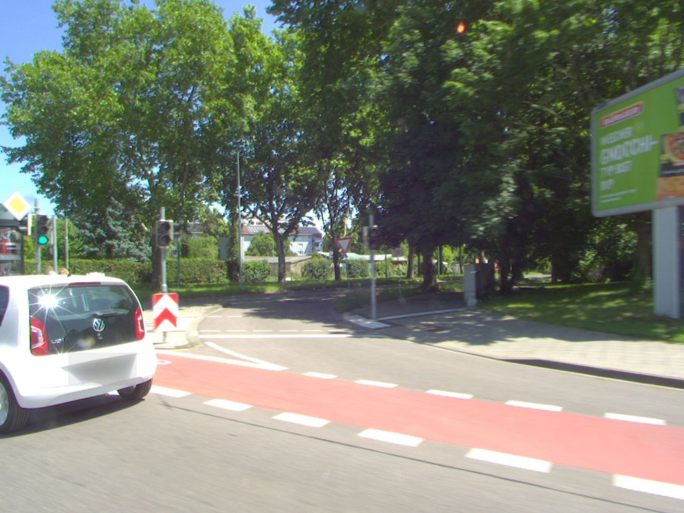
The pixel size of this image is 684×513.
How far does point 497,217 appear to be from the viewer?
14.6 metres

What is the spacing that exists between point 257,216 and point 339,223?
16.5m

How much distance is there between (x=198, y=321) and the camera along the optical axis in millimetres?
15343

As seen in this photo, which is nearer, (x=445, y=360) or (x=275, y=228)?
(x=445, y=360)

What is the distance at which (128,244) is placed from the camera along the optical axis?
48837 mm

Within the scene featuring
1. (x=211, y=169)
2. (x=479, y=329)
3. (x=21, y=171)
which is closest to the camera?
(x=479, y=329)

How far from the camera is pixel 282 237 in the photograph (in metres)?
42.6

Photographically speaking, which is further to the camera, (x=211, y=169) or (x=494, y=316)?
(x=211, y=169)

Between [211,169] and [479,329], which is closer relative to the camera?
[479,329]

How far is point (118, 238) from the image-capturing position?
4833 cm

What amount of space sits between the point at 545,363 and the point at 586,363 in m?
0.62

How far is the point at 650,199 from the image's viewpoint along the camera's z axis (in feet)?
38.4

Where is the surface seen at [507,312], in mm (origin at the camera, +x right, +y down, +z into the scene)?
(5114, 1664, 15159)

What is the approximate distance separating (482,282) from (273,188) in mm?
26872

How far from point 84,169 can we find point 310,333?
2383 cm

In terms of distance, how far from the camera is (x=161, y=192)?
1245 inches

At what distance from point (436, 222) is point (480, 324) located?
5191mm

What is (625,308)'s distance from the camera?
1329 cm

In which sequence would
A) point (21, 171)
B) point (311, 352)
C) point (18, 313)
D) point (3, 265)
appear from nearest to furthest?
point (18, 313) < point (311, 352) < point (3, 265) < point (21, 171)

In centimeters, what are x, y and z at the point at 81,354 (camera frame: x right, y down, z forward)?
(-250, 90, 458)

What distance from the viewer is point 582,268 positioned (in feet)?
106

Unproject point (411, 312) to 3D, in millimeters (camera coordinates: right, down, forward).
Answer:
(2502, 1944, 17552)

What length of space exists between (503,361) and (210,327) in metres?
8.32
